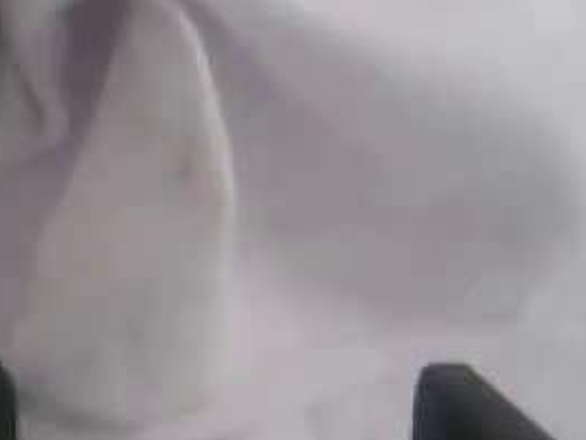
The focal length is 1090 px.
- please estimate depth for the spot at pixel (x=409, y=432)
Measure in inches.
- 8.6 inches.
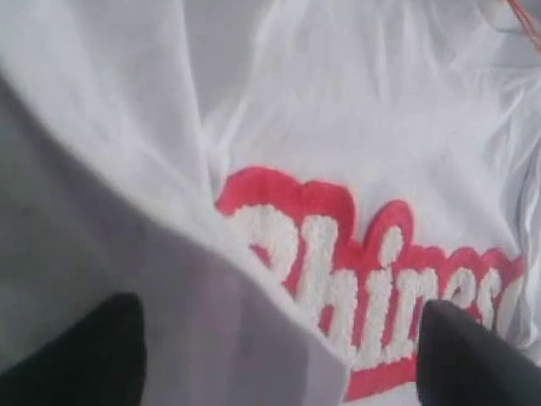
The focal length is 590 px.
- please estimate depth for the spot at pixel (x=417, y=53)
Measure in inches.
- 9.0 inches.
